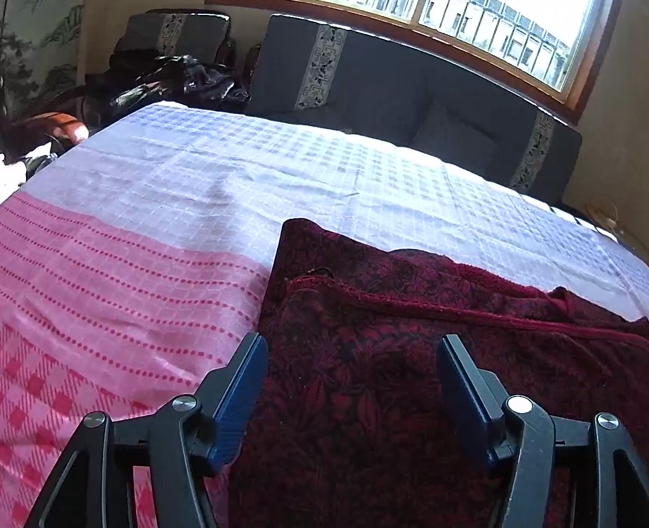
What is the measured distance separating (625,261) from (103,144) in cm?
102.5

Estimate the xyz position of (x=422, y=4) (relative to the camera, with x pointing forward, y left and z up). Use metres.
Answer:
(1.138, -0.436, 1.220)

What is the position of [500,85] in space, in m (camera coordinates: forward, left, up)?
(1.075, -0.721, 0.740)

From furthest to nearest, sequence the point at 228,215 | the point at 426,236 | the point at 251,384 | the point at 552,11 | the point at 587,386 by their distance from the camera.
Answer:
1. the point at 552,11
2. the point at 426,236
3. the point at 228,215
4. the point at 587,386
5. the point at 251,384

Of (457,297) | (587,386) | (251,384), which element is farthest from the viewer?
(457,297)

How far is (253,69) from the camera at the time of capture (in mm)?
1130

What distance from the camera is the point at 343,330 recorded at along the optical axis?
16.9 centimetres

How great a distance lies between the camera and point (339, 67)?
112.1 centimetres

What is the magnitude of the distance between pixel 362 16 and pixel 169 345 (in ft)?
4.795

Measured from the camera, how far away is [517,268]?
1.174 ft

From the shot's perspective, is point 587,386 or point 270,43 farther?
point 270,43

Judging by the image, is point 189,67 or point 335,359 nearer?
point 335,359

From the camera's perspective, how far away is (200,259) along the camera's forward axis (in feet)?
0.803

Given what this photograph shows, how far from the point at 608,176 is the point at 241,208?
6.559 ft

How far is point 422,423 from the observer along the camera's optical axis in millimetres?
140

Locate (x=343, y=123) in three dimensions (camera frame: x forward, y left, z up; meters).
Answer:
(1.200, -0.068, 0.548)

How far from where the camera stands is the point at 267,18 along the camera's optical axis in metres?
1.130

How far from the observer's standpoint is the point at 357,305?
6.99 inches

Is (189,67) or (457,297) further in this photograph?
(189,67)

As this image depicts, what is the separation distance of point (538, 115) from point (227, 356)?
1.525 meters

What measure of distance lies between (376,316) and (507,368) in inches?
3.33

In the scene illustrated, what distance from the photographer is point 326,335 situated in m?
0.167

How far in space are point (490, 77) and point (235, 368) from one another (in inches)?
62.80
